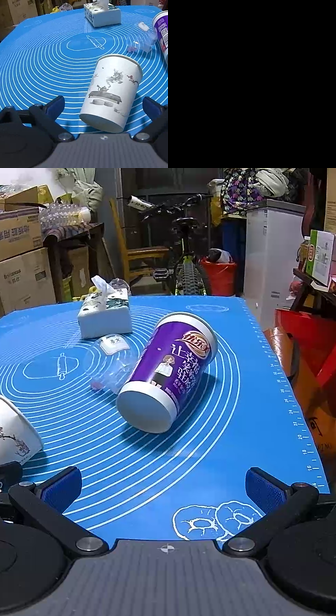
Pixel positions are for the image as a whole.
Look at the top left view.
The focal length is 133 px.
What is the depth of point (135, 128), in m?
0.14
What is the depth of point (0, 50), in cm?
32.6
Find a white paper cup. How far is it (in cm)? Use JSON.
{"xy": [112, 92], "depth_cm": 12.4}
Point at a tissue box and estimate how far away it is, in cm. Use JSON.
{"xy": [102, 15], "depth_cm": 35.2}
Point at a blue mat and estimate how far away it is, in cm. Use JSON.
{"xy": [33, 60], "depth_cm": 26.6}
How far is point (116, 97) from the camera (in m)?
0.12
